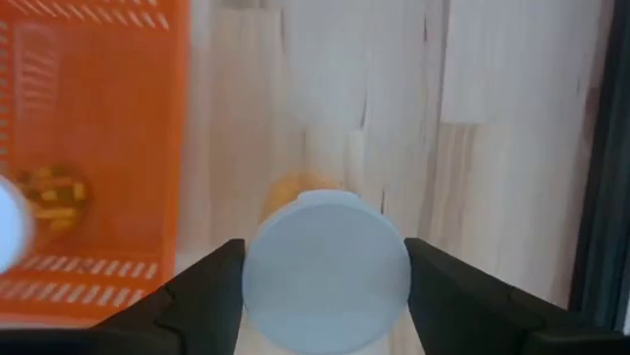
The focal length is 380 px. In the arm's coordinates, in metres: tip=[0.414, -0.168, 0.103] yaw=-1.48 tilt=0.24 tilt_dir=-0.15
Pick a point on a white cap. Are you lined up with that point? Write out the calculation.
White cap: at (327, 269)
Spot straight below the gripper: (323, 252)
Gap right in the image ≈ -0.001 m
Gap up in the image ≈ -0.001 m
Image right, in the arm's axes = (cos(yaw), sin(yaw)) = (cos(-1.48), sin(-1.48)) = (0.091, -0.996)
Image up, in the arm's axes = (-sin(yaw), cos(yaw)) = (0.996, 0.091)
Move = gap right × image right + gap up × image up = -0.001 × (0.091, -0.996) + (-0.001) × (0.996, 0.091) = (-0.001, 0.001) m
Target = tip + move = (0.414, -0.168) + (-0.001, 0.001) = (0.413, -0.167) m
Length of the move = √((-0.001)² + 0.001²) = 0.001 m
Lined up (within 0.02 m)? 0.001 < 0.02, so yes
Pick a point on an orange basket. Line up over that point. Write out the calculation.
Orange basket: at (49, 51)
Spot straight below the gripper: (323, 252)
Gap right in the image ≈ -0.131 m
Gap up in the image ≈ 0.077 m
Image right, in the arm's axes = (cos(yaw), sin(yaw)) = (cos(-1.48), sin(-1.48)) = (0.091, -0.996)
Image up, in the arm's axes = (-sin(yaw), cos(yaw)) = (0.996, 0.091)
Move = gap right × image right + gap up × image up = -0.131 × (0.091, -0.996) + 0.077 × (0.996, 0.091) = (0.065, 0.137) m
Target = tip + move = (0.414, -0.168) + (0.065, 0.137) = (0.479, -0.031) m
Length of the move = √(0.065² + 0.137²) = 0.152 m
Lined up to begin with (within 0.02 m)? 0.152 ≥ 0.02, so no
